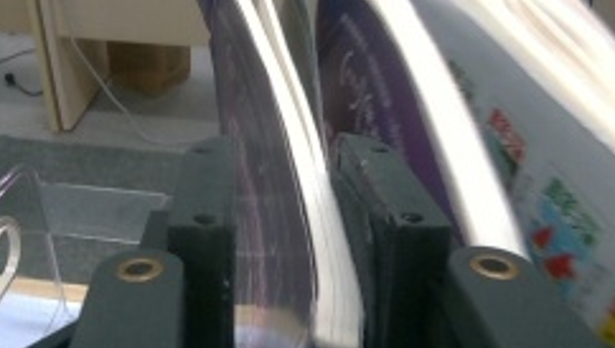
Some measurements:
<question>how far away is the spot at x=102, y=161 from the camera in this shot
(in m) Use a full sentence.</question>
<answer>The spot at x=102, y=161 appears at a camera distance of 1.58 metres.</answer>
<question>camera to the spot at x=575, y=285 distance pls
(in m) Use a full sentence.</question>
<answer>From the look of it, the spot at x=575, y=285 is 0.14 metres from the camera.</answer>
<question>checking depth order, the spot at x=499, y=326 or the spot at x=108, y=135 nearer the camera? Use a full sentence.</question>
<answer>Between the spot at x=108, y=135 and the spot at x=499, y=326, the nearer to the camera turns out to be the spot at x=499, y=326.</answer>
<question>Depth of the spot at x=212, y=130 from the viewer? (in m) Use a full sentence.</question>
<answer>From where the picture was taken, the spot at x=212, y=130 is about 1.78 metres away.</answer>
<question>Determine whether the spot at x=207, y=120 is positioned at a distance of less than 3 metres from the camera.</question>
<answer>Yes.</answer>
